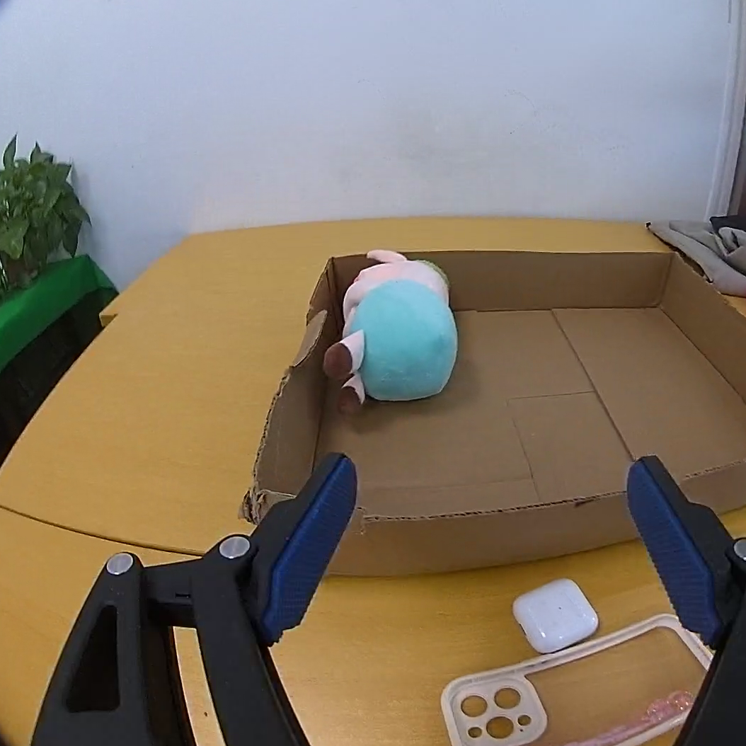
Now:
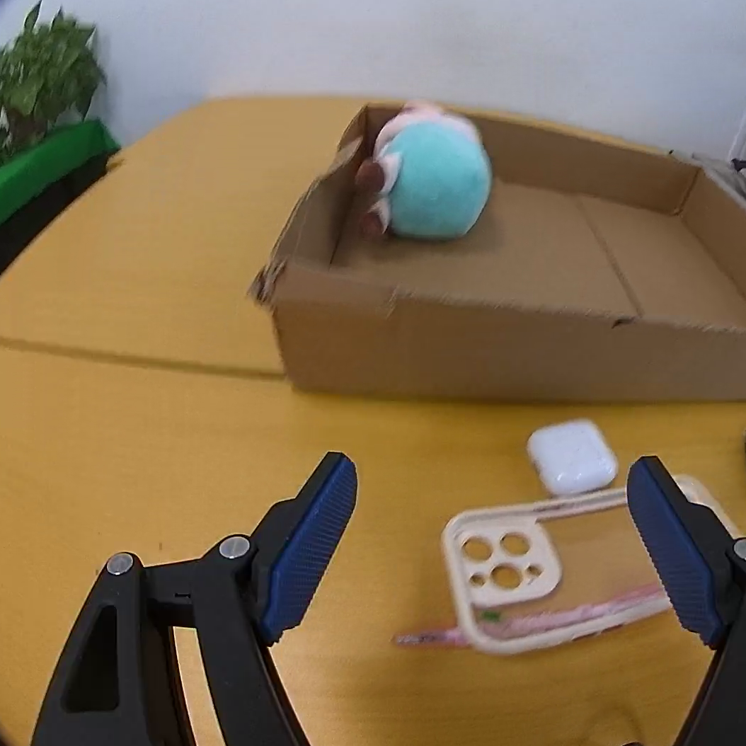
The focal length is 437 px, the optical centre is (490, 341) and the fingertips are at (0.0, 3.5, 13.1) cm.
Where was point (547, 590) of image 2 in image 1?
[536, 735]
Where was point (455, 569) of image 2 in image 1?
[453, 725]
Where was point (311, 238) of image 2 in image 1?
[290, 435]
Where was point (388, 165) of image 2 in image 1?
[353, 347]
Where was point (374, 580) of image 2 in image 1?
[380, 743]
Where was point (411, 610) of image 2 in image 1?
out of view
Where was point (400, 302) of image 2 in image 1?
[370, 524]
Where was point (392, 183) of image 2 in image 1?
[360, 362]
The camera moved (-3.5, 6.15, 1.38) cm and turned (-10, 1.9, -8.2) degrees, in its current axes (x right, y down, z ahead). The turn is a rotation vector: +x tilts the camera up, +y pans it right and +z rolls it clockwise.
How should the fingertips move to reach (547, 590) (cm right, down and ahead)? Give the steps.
In image 1: (536, 735)
Lens distortion: too large to triangulate
Depth ≈ 17.3 cm
Right of the camera ≈ 2.6 cm
Down from the camera ≈ 11.3 cm
From the fingertips = (right, down, depth) − fingertips = (2.6, 11.3, 17.3) − (0.0, 3.5, 13.1) = (2.6, 7.8, 4.2) cm
Between the fingers? no
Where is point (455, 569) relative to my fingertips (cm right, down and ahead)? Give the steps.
In image 1: (453, 725)
Lens distortion: too large to triangulate
Depth ≈ 17.2 cm
Right of the camera ≈ -1.6 cm
Down from the camera ≈ 10.0 cm
From the fingertips = (right, down, depth) − fingertips = (-1.6, 10.0, 17.2) − (0.0, 3.5, 13.1) = (-1.6, 6.5, 4.1) cm
Between the fingers? no
